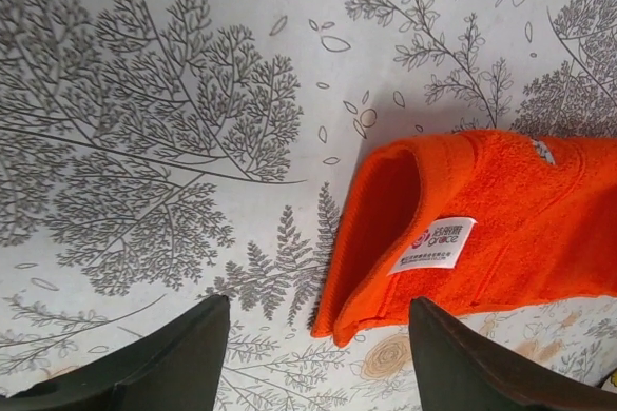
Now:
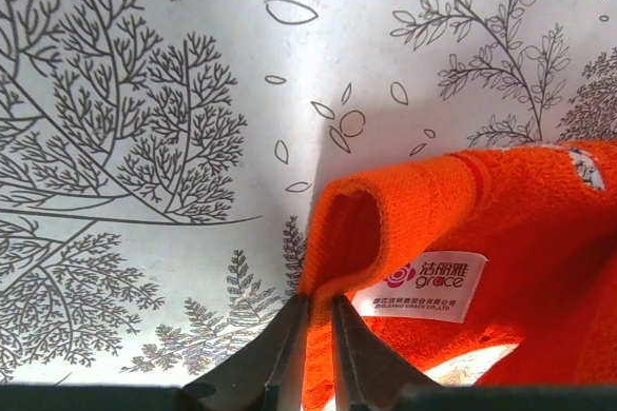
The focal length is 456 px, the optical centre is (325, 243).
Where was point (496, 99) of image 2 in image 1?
[463, 107]
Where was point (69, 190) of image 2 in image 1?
[192, 150]
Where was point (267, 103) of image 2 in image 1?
[316, 101]
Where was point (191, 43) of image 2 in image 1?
[277, 60]
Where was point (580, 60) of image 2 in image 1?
[520, 82]
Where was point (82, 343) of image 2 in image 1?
[177, 269]
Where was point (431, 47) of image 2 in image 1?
[419, 69]
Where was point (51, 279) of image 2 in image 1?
[168, 214]
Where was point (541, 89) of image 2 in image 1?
[495, 101]
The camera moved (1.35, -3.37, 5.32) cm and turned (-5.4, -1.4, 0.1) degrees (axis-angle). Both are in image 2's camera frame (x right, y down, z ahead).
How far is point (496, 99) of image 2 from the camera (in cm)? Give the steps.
Same point in image 1: (463, 107)
Lens distortion: small
Without the rotation = (463, 107) rotated by (5.4, 1.4, -0.1) degrees = (480, 57)
Parallax in y = 57 − 99 = -42 px
Pixels from centre = 57 − 243 = -186 px
Depth = (focal length × move down − pixels from centre × move ahead) / parallax = (456 × (-3.37) − (-186) × 5.32) / (-42) = (-1536.72 − (-989.52)) / (-42) = -547.2 / (-42) = 13.0 cm
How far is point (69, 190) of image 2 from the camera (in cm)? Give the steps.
Same point in image 1: (192, 150)
Lens distortion: small
Without the rotation = (192, 150) rotated by (5.4, 1.4, -0.1) degrees = (201, 105)
Parallax in x = 201 − 69 = 132 px
Pixels from centre = 201 − 325 = -124 px
Depth = (focal length × move right − pixels from centre × move ahead) / parallax = (456 × 1.35 − (-124) × 5.32) / 132 = (615.6 − (-659.68)) / 132 = 1275.28 / 132 = 9.7 cm
